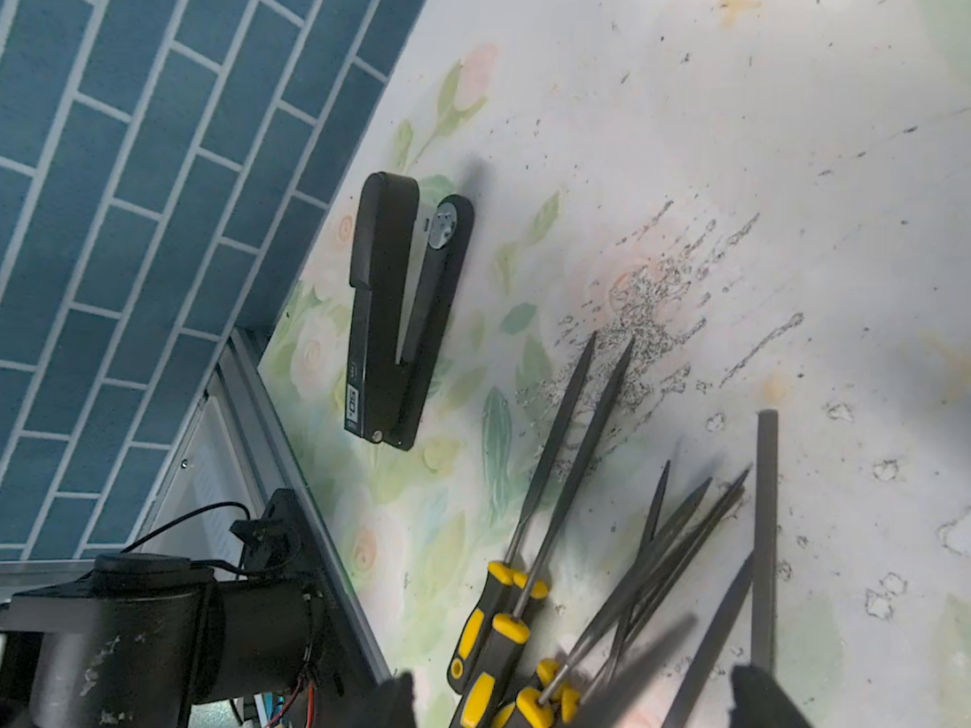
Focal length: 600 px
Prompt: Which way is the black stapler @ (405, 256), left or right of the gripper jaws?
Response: left

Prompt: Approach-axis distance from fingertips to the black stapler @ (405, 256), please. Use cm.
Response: about 27.3 centimetres

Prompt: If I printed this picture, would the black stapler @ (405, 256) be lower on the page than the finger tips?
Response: no

